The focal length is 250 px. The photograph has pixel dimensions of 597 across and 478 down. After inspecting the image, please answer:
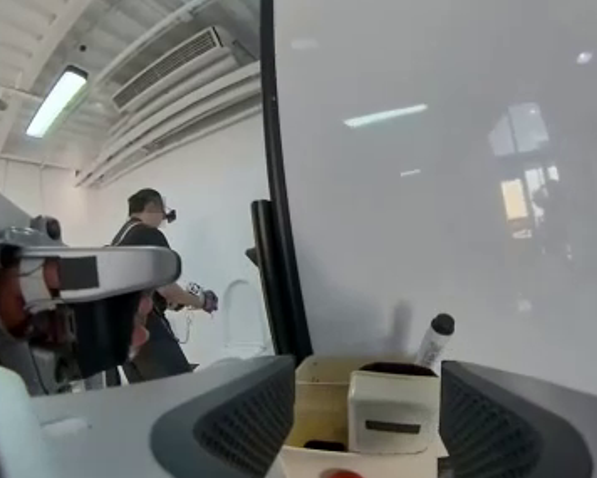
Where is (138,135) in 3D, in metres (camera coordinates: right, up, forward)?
(-1.879, 1.157, 2.711)

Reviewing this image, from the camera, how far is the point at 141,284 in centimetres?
16.3

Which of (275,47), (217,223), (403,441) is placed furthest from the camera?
(217,223)

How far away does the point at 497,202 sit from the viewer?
17.4 centimetres

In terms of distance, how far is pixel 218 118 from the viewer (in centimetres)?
265.6

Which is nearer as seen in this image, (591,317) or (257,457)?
(257,457)

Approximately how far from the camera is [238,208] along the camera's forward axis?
2.508 metres

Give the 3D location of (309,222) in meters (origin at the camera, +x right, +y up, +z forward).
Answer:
(0.010, 0.016, 0.250)

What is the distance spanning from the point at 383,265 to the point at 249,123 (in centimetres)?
266.6

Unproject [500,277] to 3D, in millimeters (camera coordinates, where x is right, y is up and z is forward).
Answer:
(173, -35, 173)

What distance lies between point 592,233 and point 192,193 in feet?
10.092

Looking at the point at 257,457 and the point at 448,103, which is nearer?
the point at 257,457

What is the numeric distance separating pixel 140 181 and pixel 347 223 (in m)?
3.824

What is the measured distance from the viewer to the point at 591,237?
132mm

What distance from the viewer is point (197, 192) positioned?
2769 mm

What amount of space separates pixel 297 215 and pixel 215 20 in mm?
2328

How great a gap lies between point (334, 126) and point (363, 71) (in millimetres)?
67

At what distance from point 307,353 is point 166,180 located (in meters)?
3.302

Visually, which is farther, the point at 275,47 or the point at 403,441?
the point at 275,47

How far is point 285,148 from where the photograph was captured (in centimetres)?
26.1

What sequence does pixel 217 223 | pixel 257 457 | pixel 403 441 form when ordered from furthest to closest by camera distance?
1. pixel 217 223
2. pixel 403 441
3. pixel 257 457

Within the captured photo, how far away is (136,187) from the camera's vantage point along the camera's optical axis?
330.5 centimetres

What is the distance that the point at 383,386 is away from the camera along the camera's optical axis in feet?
0.412
